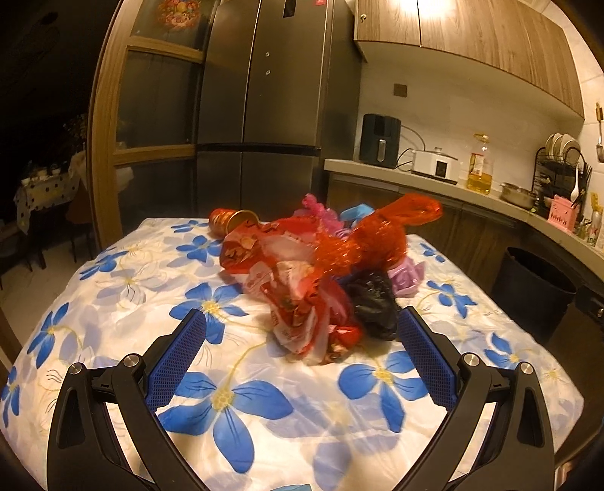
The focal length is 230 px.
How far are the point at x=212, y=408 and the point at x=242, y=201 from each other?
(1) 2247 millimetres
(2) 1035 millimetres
2
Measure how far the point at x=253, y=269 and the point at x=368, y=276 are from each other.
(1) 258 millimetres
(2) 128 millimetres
2
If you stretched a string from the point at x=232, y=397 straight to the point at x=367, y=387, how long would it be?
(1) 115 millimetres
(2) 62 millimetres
1
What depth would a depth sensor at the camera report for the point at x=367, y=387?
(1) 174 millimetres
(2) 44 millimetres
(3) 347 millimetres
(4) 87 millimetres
1
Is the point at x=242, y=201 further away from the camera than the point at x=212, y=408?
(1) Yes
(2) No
1
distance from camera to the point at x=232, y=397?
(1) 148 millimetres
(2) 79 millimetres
1
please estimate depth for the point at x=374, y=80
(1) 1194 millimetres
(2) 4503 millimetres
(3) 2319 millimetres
1
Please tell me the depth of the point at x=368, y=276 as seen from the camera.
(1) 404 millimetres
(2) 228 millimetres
2
